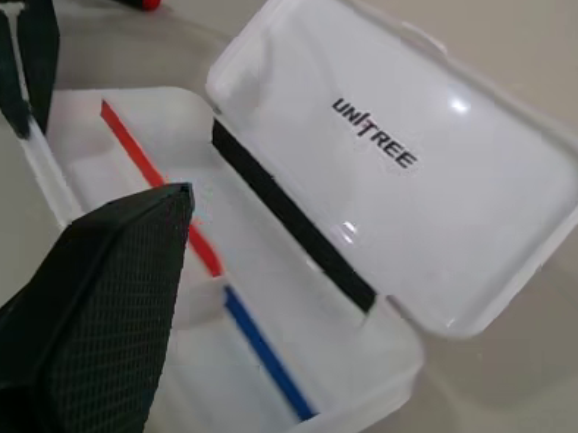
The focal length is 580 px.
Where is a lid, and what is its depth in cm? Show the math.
Position in the image: (443, 187)
Edges: (324, 234), (457, 66)
Apparent size = √((457 - 324)² + (234 - 66)²) = 214 px
Actual size ≈ 8.9 cm
Distance from the camera = focal length × actual size / apparent size = 580 × 8.9 / 214 = 24.1 cm
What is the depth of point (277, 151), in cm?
26.9
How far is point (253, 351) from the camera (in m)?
0.22
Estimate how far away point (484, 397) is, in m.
0.22
